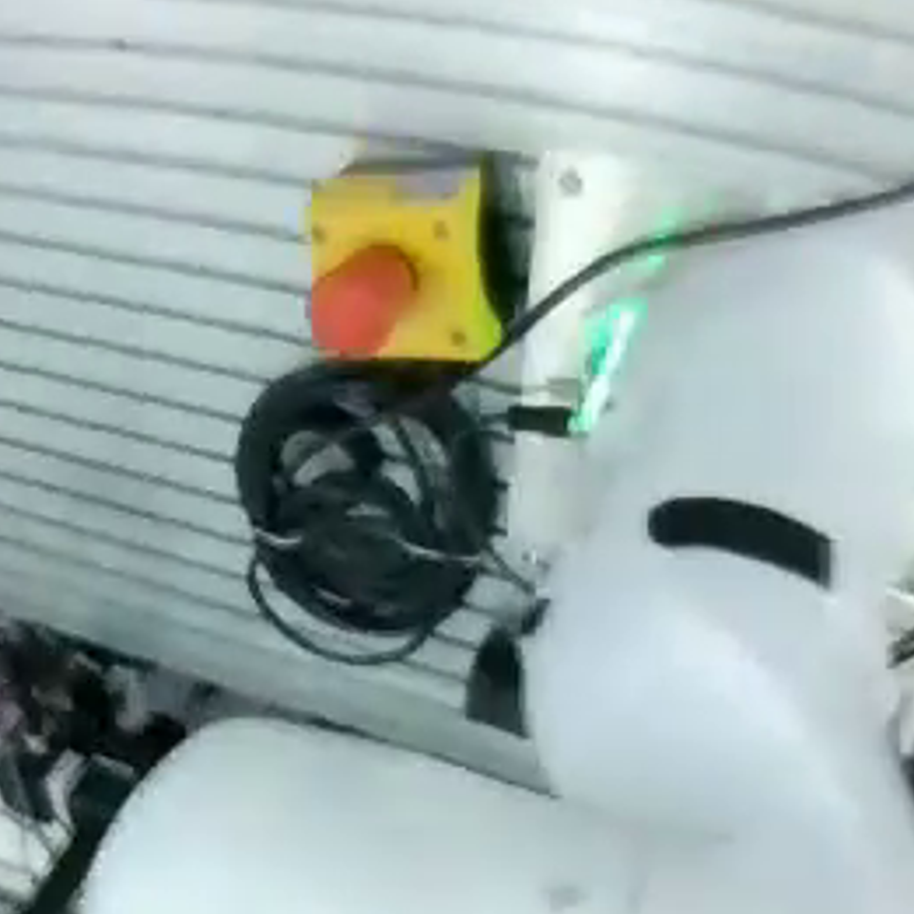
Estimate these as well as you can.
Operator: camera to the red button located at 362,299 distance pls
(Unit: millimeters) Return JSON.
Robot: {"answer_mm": 498}
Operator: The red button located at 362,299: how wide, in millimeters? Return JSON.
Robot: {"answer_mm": 41}
